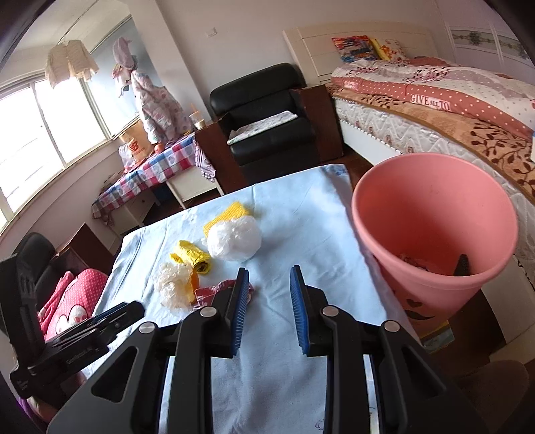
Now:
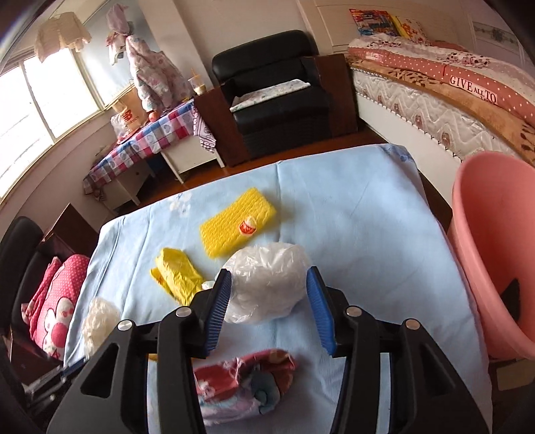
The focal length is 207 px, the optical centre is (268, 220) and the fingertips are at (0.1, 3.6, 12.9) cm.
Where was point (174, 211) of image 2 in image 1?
[185, 220]
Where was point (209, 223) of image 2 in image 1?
[209, 224]
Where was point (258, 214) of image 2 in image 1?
[240, 218]
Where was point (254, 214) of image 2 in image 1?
[237, 218]
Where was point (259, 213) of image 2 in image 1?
[240, 217]
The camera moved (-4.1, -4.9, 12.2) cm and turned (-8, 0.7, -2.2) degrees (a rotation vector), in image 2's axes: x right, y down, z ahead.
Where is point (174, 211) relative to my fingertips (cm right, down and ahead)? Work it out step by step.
Match in image 1: (185, 220)
Lens distortion: small
With the camera's turn undone = (185, 220) rotated by (8, -0.7, 2.2) degrees = (182, 188)
Parallax in y = 188 − 211 = -23 px
Pixels from centre = 188 − 220 = -32 px
Depth = (focal length × move down − pixels from centre × move ahead) / parallax = (207 × (-4.9) − (-32) × 12.2) / (-23) = (-1014.3 − (-390.4)) / (-23) = -623.9 / (-23) = 27.1 cm
Right of the camera ≈ -13.3 cm
Down from the camera ≈ -1.2 cm
Offset = (right, down, depth) − fingertips = (-13.3, -1.2, 27.1) − (0.1, 3.6, 12.9) = (-13.4, -4.8, 14.2) cm
Would the fingertips close on that exact spot? no
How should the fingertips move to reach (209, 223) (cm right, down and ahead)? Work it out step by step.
Match in image 1: (209, 224)
Lens distortion: small
With the camera's turn undone = (209, 224) rotated by (8, -0.7, 2.2) degrees = (206, 193)
Parallax in y = 193 − 223 = -30 px
Pixels from centre = 193 − 220 = -27 px
Depth = (focal length × move down − pixels from centre × move ahead) / parallax = (207 × (-4.9) − (-27) × 12.2) / (-30) = (-1014.3 − (-329.4)) / (-30) = -684.9 / (-30) = 22.8 cm
Right of the camera ≈ -6.7 cm
Down from the camera ≈ 0.4 cm
Offset = (right, down, depth) − fingertips = (-6.7, 0.4, 22.8) − (0.1, 3.6, 12.9) = (-6.8, -3.2, 9.9) cm
Would the fingertips close on that exact spot? no
